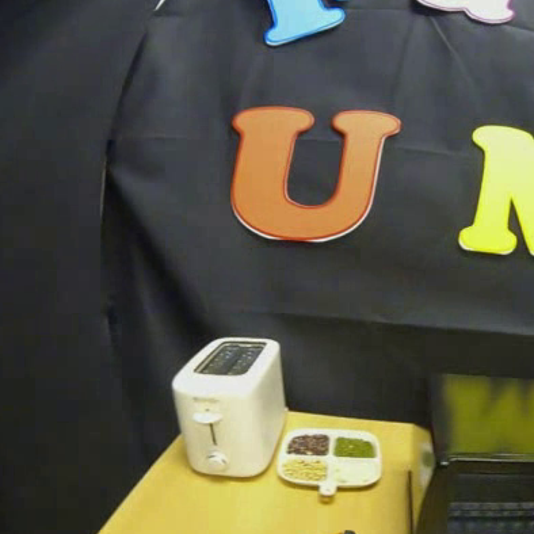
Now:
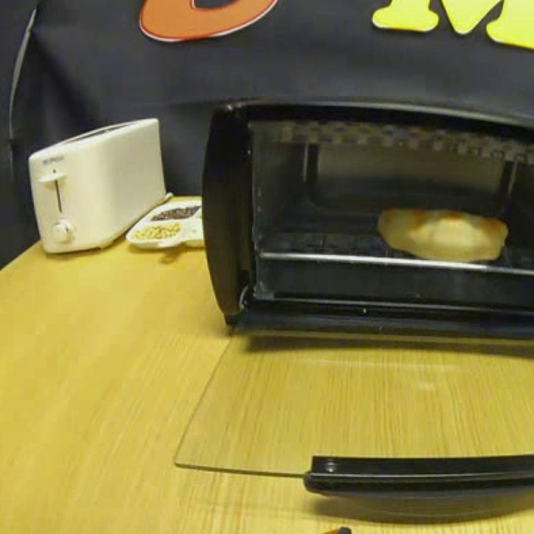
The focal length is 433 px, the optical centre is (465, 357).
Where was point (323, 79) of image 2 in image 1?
[418, 302]
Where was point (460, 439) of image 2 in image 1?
out of view
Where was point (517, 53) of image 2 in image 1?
out of view
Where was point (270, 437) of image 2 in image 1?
out of view
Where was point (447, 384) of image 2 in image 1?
out of view
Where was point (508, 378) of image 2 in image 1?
out of view
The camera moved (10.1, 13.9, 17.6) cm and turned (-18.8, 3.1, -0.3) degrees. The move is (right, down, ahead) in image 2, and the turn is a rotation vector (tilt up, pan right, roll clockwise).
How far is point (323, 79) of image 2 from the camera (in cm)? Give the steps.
Same point in image 1: (418, 302)
Lens distortion: too large to triangulate
Depth by eye ≈ 52.7 cm
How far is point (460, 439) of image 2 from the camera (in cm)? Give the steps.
Same point in image 1: out of view, so can't triangulate
Depth by eye ≈ 24.8 cm
